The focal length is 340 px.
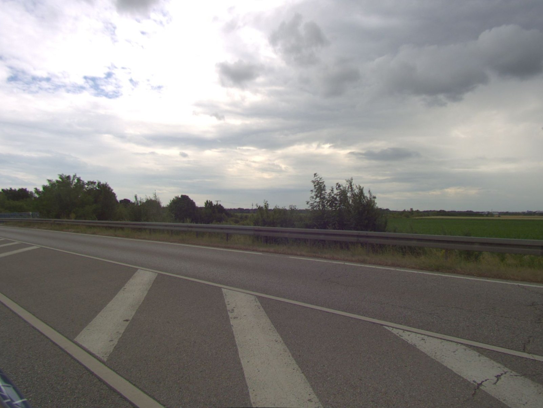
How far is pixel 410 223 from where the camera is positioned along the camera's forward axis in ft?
71.0

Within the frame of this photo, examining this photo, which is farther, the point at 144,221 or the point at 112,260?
the point at 144,221

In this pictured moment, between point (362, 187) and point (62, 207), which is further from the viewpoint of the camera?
point (62, 207)

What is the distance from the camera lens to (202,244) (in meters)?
13.0

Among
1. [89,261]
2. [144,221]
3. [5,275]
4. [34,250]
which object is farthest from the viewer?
[144,221]

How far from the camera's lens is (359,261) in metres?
8.81

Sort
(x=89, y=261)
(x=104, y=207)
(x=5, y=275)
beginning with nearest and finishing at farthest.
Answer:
(x=5, y=275) < (x=89, y=261) < (x=104, y=207)

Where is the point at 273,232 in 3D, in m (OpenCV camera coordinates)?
(0.06, 0.92, 11.53)

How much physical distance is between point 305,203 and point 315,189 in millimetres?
758

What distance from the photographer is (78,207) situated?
32417mm

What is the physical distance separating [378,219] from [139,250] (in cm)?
908

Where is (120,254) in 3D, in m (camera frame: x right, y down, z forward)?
(-4.93, 1.59, 10.93)

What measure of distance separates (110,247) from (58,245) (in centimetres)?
281

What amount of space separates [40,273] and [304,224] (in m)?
8.40

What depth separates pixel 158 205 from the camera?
24007mm

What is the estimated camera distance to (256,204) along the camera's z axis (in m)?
13.3

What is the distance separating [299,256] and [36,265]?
7170 millimetres

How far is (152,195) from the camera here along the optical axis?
951 inches

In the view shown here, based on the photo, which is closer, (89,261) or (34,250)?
(89,261)

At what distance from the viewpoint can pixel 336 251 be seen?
10349mm

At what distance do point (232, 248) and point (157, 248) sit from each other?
2822mm

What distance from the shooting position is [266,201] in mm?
13498

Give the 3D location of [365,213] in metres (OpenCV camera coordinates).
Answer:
(3.59, 0.35, 13.00)
